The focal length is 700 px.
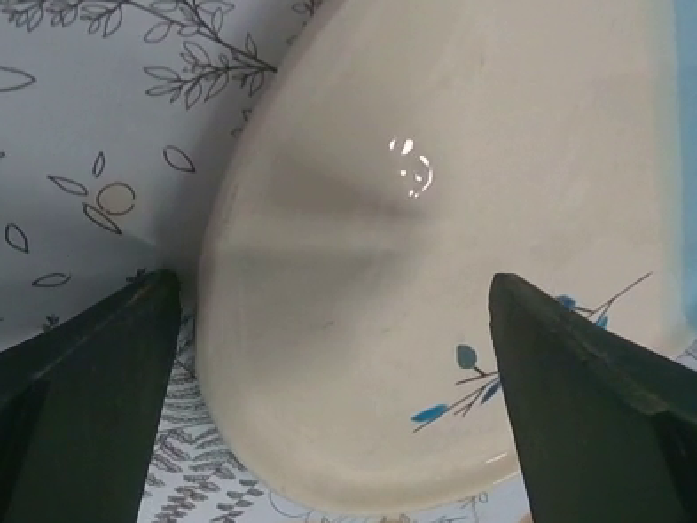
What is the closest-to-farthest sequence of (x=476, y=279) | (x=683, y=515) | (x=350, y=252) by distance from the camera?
(x=683, y=515) < (x=350, y=252) < (x=476, y=279)

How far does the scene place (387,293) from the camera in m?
0.17

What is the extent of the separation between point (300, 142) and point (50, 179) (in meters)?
0.05

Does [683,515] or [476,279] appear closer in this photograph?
[683,515]

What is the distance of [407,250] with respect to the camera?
0.17 m

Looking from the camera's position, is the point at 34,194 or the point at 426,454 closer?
the point at 34,194

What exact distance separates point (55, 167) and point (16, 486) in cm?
6.3

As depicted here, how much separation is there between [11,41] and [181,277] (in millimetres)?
61

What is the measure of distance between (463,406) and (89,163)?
0.463 ft

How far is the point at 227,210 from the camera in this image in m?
0.14

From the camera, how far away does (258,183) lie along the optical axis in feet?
0.45

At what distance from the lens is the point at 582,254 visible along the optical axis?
0.21 metres

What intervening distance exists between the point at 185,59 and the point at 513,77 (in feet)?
0.24

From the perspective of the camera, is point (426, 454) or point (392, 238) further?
point (426, 454)

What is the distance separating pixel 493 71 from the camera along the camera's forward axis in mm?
149

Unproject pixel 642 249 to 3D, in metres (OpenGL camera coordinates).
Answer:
(0.092, 0.004, -0.219)

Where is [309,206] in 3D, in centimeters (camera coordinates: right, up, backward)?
(-0.8, 1.2, -14.7)

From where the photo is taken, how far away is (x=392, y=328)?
18.3 centimetres

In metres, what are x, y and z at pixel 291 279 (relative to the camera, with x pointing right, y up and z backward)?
(-0.013, -0.004, -0.157)

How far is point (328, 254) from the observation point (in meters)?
0.16

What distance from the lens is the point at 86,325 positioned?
109mm

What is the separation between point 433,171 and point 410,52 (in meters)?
0.03

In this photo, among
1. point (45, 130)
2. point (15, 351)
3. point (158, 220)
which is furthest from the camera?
point (158, 220)
